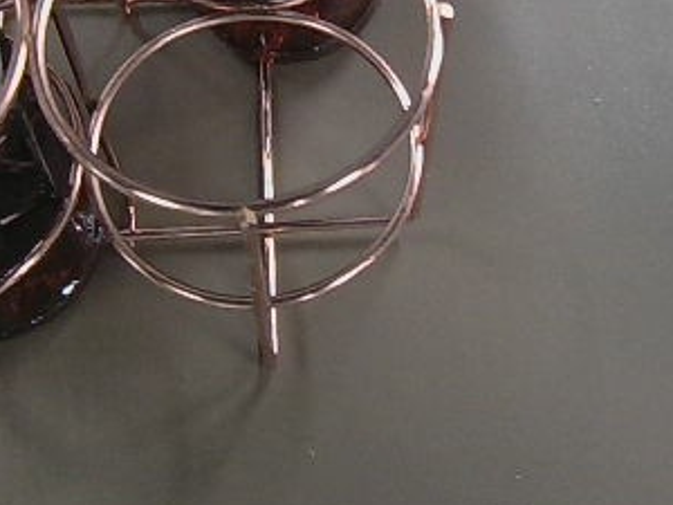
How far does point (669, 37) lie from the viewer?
356 millimetres

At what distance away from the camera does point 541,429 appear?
0.307 meters

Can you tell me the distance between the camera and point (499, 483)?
302 mm

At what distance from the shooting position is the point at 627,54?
35.3 cm

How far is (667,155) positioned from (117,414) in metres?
0.191

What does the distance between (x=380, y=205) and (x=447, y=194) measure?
0.022 m

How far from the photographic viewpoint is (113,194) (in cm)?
32.6

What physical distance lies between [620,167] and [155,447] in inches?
6.66

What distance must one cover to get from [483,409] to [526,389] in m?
0.014

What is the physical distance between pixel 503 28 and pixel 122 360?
0.552ft

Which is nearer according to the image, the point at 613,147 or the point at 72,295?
the point at 72,295

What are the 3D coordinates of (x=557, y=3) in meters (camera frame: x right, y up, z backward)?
(0.078, 0.088, -0.361)

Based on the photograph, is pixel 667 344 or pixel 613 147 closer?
pixel 667 344

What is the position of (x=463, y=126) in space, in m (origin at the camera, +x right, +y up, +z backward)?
(0.042, 0.042, -0.342)

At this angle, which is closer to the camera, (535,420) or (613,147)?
(535,420)

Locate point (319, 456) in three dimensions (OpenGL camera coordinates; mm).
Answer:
(-5, -57, -303)

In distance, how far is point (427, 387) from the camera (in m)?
0.311

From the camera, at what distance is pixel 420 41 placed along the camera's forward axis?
35.4 centimetres

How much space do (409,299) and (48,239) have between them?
11.1cm

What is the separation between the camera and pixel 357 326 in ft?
1.041

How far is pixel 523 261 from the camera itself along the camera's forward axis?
326mm
